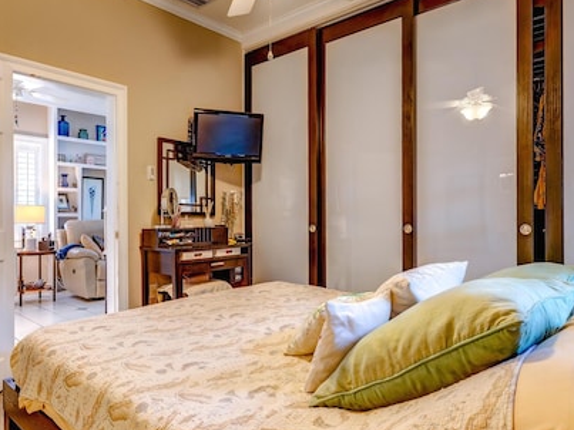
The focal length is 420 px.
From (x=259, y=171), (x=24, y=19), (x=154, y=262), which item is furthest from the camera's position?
(x=259, y=171)

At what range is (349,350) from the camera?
1.15m

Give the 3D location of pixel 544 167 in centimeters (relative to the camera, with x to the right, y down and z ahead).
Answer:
(165, -30, 294)

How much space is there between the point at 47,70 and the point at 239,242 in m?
2.12

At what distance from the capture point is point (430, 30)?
3380 millimetres

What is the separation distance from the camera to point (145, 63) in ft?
12.0

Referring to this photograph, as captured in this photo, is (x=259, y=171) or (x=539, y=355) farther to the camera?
(x=259, y=171)

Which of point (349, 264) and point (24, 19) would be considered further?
point (349, 264)

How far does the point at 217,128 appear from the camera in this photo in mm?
4031

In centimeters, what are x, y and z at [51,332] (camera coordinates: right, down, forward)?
(-94, 47, 159)

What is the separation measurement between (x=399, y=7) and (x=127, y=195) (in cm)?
264

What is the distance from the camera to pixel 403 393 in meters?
0.93

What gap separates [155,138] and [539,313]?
339 cm

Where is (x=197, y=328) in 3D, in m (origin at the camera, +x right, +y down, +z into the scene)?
(-0.38, 0.48, 1.75)

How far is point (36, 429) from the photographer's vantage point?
1437 mm

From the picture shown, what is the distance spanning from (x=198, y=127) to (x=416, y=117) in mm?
1871

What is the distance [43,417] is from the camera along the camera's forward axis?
140 centimetres

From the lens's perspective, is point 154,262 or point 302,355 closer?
point 302,355

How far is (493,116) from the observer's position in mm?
3101

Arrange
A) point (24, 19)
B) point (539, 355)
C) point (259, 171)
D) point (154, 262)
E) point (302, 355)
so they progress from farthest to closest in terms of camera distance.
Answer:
1. point (259, 171)
2. point (154, 262)
3. point (24, 19)
4. point (302, 355)
5. point (539, 355)

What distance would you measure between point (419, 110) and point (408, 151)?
0.32 m

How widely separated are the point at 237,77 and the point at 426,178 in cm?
227

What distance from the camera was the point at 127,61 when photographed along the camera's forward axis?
3500 millimetres
